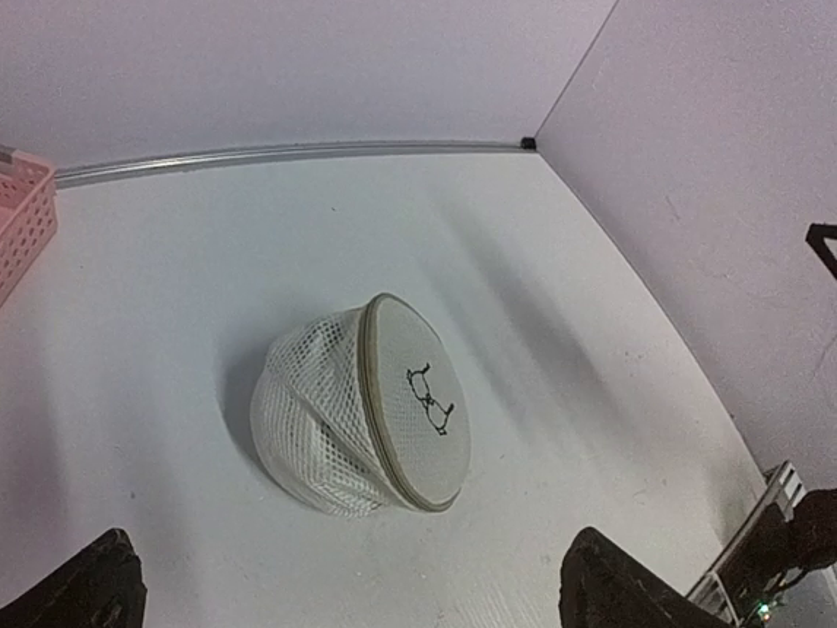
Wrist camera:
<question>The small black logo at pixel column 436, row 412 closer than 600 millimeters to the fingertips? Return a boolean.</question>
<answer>true</answer>
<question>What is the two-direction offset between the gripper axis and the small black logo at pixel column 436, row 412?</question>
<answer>right by 59 millimeters and down by 135 millimeters</answer>
